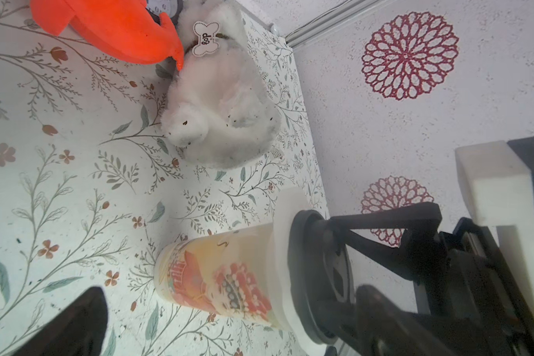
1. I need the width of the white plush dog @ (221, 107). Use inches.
4.4 in.
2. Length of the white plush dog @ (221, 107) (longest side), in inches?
7.9 in.
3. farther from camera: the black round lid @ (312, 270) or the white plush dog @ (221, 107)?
The white plush dog.
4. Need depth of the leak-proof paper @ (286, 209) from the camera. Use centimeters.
20.8 cm.
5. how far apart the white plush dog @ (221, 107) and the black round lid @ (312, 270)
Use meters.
0.167 m.
